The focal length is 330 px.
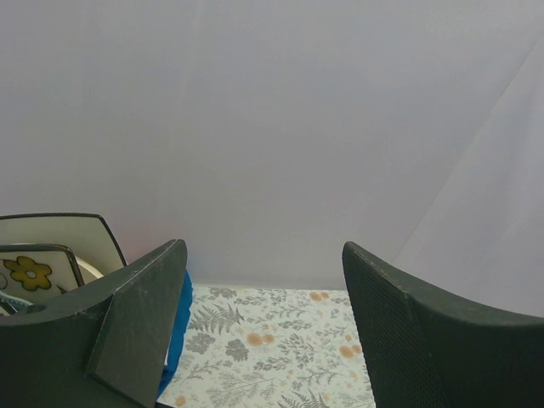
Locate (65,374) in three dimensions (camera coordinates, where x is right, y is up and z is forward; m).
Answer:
(-0.039, -0.032, 0.063)

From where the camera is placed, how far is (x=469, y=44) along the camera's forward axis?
78.7cm

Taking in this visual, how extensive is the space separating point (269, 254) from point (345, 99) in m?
0.475

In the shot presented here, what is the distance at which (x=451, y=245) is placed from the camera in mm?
980

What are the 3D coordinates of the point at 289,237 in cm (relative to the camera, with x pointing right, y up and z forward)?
(7.0, -8.8, 96.9)

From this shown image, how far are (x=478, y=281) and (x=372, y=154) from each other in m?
0.449

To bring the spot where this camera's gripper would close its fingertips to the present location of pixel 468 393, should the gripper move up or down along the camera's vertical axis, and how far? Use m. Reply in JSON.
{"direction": "down", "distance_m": 0.016}

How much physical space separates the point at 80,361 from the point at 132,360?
0.089 ft

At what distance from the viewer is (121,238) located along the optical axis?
0.828 metres

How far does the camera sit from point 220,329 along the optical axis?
0.843 m

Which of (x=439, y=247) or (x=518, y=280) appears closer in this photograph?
(x=518, y=280)

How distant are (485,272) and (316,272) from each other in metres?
0.468

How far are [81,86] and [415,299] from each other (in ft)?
2.356

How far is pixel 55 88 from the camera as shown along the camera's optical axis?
0.621 metres

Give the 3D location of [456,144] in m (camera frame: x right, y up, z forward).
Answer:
(0.545, 0.180, 0.944)

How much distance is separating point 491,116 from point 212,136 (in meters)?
0.767

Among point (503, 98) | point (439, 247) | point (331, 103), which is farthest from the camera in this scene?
point (439, 247)

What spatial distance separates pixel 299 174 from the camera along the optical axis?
33.96 inches

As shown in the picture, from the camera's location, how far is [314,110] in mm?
776

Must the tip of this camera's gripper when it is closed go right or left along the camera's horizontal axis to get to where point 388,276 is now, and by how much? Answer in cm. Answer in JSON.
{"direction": "right", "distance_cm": 3.8}

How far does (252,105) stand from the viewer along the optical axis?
2.408 feet

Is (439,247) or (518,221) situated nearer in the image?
(518,221)

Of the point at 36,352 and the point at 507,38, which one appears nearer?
the point at 36,352

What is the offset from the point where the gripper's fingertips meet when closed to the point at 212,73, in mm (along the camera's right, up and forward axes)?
(-107, 290, 526)

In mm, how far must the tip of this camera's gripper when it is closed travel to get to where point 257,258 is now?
841

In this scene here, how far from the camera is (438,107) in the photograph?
861 mm

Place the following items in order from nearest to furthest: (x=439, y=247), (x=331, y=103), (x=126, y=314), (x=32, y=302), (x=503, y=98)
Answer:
1. (x=126, y=314)
2. (x=32, y=302)
3. (x=331, y=103)
4. (x=503, y=98)
5. (x=439, y=247)
